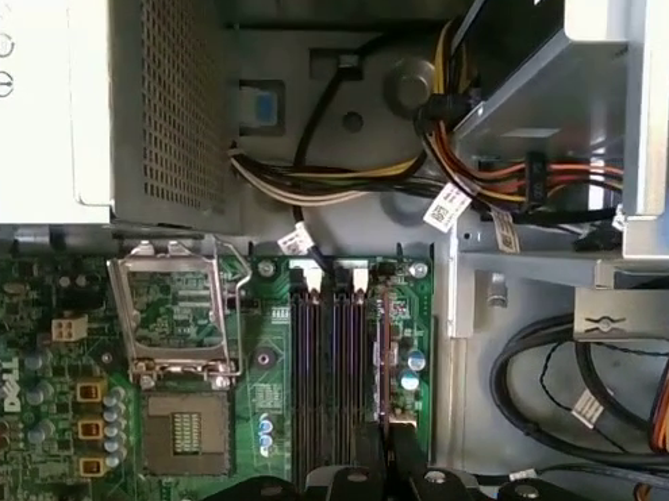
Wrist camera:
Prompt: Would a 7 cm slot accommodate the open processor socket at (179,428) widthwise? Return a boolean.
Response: True

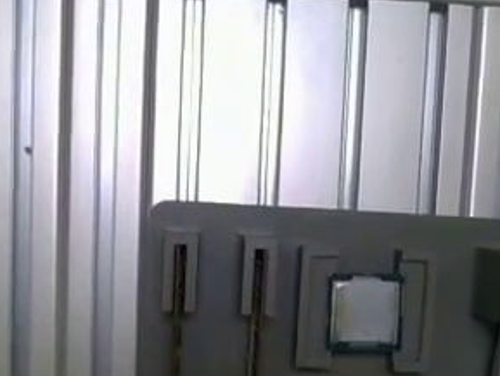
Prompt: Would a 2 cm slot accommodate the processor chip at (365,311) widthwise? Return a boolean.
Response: False

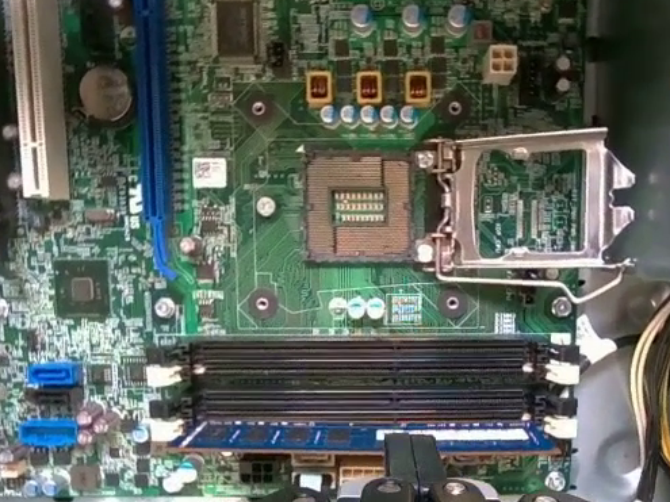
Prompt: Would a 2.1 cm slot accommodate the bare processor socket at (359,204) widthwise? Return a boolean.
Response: False

